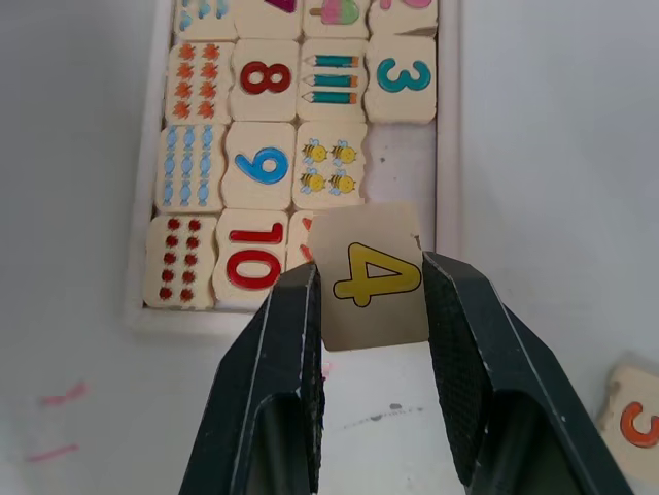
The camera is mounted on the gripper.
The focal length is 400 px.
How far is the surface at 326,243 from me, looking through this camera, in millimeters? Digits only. 100
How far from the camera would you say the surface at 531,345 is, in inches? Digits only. 2.6
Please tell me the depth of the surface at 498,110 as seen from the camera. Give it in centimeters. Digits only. 16.2
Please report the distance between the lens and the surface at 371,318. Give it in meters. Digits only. 0.096
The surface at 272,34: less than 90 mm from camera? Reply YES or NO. NO.
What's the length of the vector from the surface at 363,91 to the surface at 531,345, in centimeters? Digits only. 12.5
